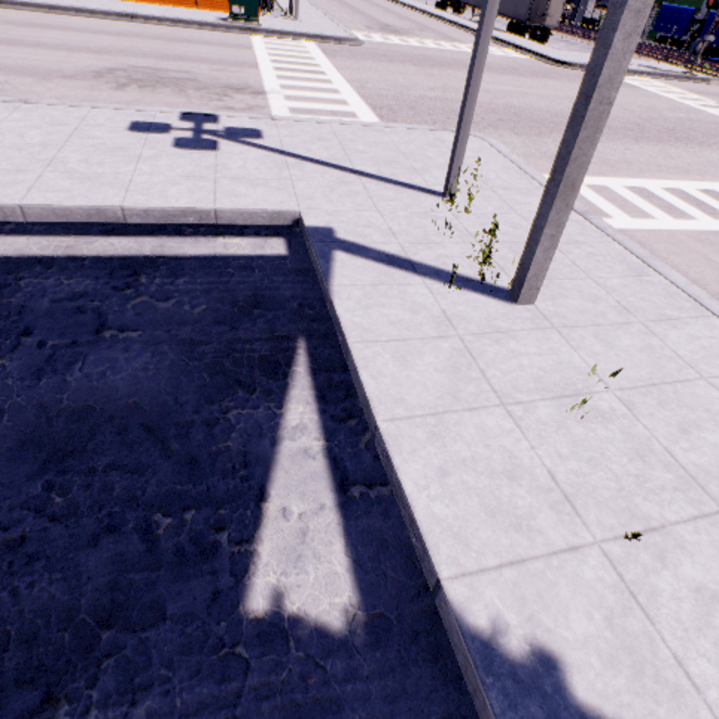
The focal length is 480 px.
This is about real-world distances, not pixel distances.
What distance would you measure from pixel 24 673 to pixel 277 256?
222 inches

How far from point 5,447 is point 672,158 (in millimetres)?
16648

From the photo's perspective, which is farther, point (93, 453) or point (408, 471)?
point (93, 453)

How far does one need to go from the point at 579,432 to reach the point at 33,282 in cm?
671

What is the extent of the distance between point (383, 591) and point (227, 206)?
5.85 meters

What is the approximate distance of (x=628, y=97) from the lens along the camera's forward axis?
69.9ft

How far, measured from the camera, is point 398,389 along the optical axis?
4.48m

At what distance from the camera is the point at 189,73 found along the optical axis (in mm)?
15179

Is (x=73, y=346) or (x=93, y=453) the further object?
(x=73, y=346)

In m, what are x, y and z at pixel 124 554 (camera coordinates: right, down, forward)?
(-1.91, 1.59, 3.88)

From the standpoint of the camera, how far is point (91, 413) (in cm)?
488

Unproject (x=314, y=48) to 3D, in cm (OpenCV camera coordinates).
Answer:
(-195, -1382, 2192)

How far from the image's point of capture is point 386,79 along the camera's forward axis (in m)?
18.1

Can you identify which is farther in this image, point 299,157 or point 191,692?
point 299,157

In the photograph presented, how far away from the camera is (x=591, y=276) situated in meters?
6.72

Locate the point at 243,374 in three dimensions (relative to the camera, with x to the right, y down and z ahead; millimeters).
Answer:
(-1322, 178, 5495)

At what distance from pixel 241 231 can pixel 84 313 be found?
2782mm

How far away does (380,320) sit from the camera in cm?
533

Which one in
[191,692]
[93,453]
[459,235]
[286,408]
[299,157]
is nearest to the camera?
[191,692]

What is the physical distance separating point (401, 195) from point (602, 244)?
11.2 feet

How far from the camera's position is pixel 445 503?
3531 millimetres

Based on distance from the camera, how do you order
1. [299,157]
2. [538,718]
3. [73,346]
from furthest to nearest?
[299,157], [73,346], [538,718]

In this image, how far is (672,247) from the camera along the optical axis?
8.52m
